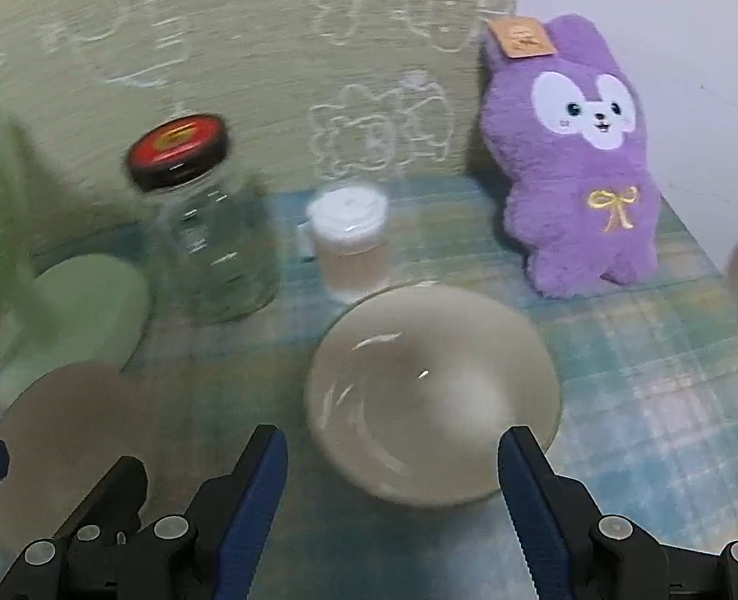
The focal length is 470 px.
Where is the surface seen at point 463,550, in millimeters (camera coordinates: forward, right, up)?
(225, 50, -136)

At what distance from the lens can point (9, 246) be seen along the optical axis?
0.194m

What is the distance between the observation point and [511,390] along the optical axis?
0.234 meters

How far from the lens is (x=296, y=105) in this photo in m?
0.360

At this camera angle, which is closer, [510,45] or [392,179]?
[510,45]

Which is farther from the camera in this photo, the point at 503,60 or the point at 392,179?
the point at 392,179

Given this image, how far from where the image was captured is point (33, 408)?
0.228 metres

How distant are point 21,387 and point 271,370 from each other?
0.216 meters

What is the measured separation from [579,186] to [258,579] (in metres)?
0.320

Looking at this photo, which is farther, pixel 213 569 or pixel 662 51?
pixel 662 51

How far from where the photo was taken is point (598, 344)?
0.303 metres

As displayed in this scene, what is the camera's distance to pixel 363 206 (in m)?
0.306

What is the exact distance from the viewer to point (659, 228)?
0.379m

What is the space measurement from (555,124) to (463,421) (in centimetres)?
20.8

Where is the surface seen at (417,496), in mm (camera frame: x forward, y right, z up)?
(183, 20, -82)

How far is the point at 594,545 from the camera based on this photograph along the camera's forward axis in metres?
0.066

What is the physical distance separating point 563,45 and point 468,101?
0.333ft
